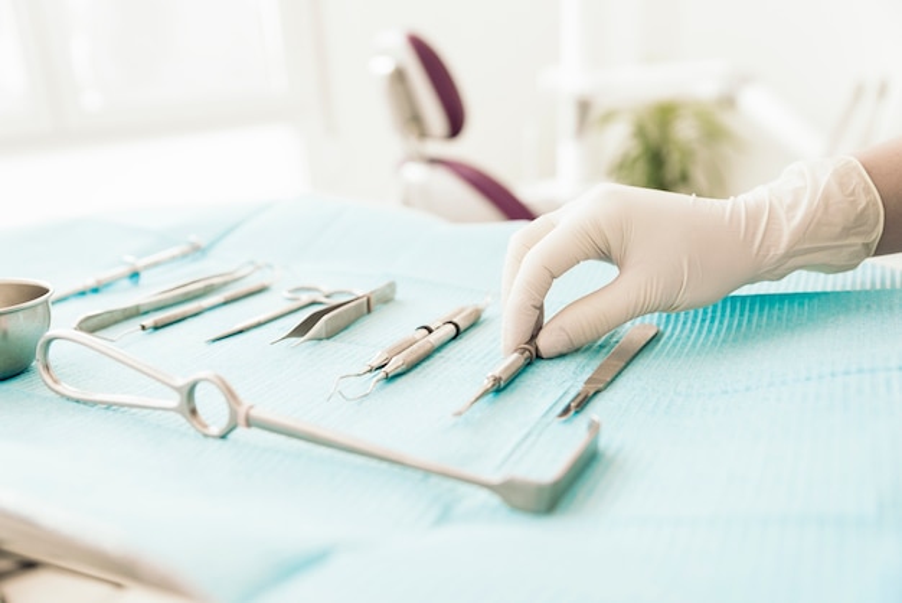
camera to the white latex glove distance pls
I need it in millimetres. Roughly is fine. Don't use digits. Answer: Six hundred sixteen millimetres
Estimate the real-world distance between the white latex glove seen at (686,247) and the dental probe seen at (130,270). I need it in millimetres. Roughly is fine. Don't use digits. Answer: Three hundred thirty-six millimetres
